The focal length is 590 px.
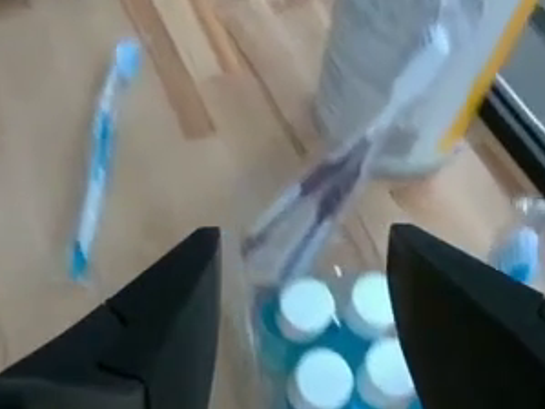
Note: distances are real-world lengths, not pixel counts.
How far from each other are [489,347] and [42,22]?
17.91 inches

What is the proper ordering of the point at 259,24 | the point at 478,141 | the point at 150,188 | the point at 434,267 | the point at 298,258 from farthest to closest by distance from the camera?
the point at 259,24 → the point at 478,141 → the point at 150,188 → the point at 298,258 → the point at 434,267

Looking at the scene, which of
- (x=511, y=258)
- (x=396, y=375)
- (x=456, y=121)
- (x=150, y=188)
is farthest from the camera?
(x=150, y=188)

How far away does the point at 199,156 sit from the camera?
1.308ft

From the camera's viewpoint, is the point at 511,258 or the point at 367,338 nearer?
the point at 511,258

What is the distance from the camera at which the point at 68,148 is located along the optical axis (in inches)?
15.44

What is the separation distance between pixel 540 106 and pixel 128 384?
172.1 cm

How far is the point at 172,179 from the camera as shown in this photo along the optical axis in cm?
38.7

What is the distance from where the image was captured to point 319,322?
0.812 feet

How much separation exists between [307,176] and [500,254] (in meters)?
0.115

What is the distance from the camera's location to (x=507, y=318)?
0.243 ft

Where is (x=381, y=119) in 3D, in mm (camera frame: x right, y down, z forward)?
(45, -36, 246)

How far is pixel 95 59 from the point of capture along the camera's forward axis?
1.423 ft

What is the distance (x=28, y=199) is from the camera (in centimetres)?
37.0

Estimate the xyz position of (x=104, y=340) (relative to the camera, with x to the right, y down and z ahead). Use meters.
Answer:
(-0.018, 0.015, 0.066)

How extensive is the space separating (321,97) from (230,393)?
0.636 feet

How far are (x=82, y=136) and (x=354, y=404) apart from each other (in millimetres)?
258

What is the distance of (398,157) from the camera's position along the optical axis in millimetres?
370

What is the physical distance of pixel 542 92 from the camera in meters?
1.618

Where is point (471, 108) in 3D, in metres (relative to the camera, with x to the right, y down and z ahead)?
(0.117, -0.057, 0.350)

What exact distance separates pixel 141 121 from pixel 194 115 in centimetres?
3.7

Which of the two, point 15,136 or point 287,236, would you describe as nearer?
point 287,236

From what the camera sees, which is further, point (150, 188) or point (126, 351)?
point (150, 188)
